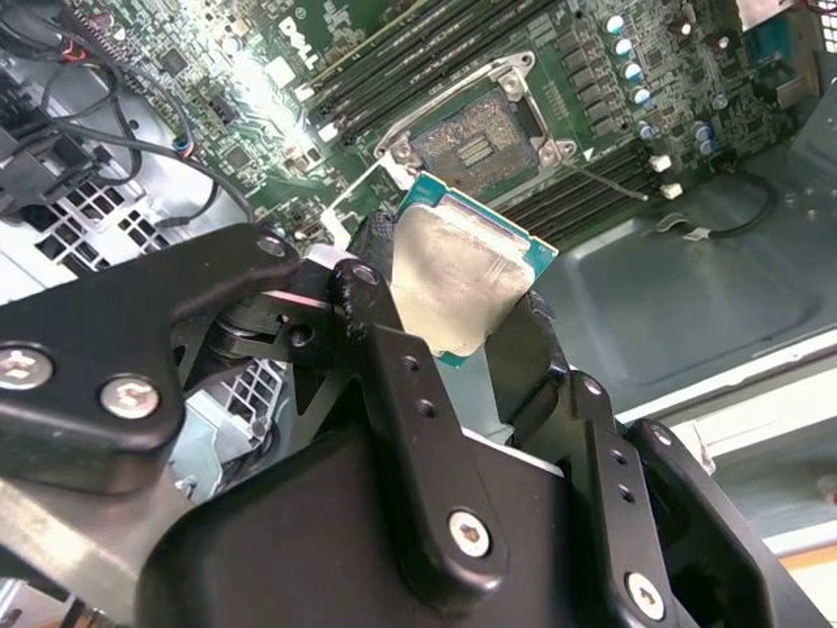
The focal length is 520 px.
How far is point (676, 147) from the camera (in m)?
0.299
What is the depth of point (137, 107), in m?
0.304
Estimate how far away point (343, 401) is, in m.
0.092
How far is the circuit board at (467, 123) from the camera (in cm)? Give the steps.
Real size: about 34.1 cm
Endpoints: (194, 123), (793, 123)
Size in pixels = 793 - 194 = 599 px
Distance from the camera = focal length * real size / size in pixels = 520 * 34.1 / 599 = 29.6 cm
